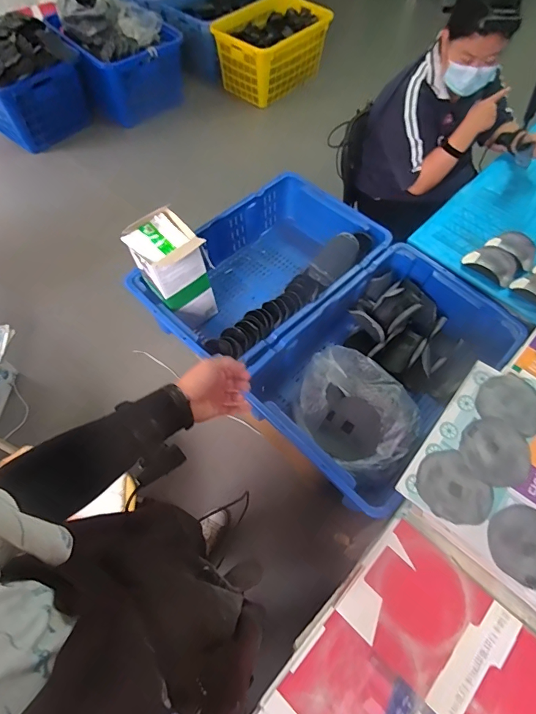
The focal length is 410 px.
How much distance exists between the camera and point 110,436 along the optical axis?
0.54 m

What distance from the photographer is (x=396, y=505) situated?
0.84 m

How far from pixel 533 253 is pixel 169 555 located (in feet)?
4.18

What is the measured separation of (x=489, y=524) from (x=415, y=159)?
1144 mm

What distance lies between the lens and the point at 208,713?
0.46 metres

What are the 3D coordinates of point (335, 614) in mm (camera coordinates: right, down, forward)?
(120, 461, 737)

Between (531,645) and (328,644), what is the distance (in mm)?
359

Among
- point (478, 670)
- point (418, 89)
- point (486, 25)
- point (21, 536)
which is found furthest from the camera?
point (418, 89)

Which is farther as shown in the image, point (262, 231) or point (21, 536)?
point (262, 231)

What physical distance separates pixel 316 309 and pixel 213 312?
33.2cm

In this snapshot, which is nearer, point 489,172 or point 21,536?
point 21,536

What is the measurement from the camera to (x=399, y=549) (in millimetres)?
784

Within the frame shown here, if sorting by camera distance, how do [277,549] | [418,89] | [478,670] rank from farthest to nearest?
[277,549], [418,89], [478,670]

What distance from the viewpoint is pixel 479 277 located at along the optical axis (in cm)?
117.1

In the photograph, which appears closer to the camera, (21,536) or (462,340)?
(21,536)

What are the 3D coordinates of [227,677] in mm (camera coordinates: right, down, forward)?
(-48, 379, 487)

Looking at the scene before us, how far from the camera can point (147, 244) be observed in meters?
1.01

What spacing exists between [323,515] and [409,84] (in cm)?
153.0

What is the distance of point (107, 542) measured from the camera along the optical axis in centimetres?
53.0

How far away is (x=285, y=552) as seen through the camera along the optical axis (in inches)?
62.41

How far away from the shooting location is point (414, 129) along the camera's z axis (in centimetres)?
135.9

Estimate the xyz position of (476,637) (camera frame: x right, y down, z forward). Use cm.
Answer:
(36.6, 49.5, 72.4)

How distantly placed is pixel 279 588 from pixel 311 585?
12.4cm
